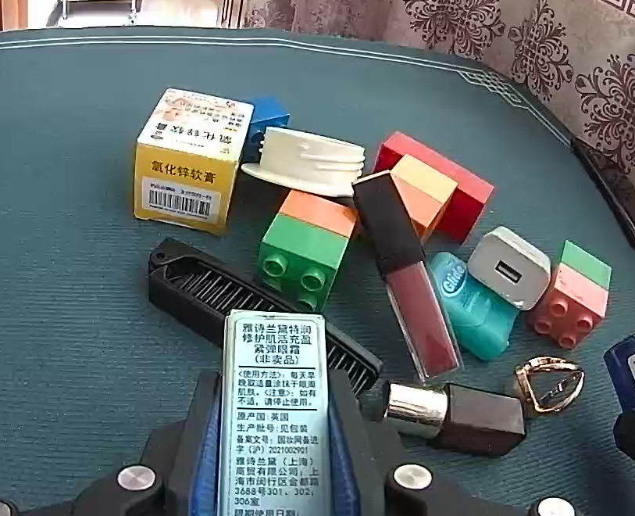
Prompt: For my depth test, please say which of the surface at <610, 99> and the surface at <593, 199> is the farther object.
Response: The surface at <610, 99>

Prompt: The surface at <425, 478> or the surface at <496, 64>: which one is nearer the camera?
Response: The surface at <425, 478>

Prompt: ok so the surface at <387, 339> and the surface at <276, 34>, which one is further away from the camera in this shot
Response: The surface at <276, 34>

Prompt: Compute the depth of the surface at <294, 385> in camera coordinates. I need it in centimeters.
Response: 10.6 cm

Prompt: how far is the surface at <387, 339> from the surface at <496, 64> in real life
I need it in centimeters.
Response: 49.2 cm

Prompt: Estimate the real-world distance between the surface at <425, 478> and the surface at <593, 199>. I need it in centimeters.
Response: 35.8 cm

